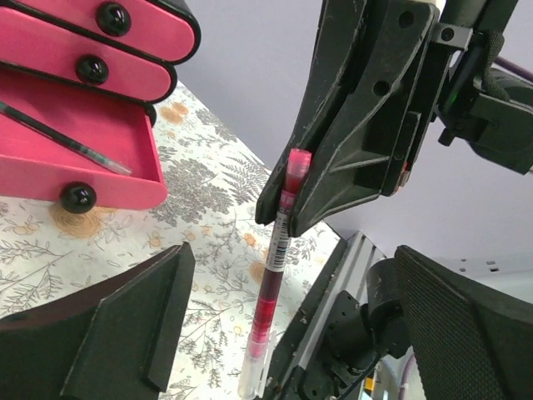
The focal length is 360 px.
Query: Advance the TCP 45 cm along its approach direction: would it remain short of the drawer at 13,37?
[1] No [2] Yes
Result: [1]
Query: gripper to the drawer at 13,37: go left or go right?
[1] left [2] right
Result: [1]
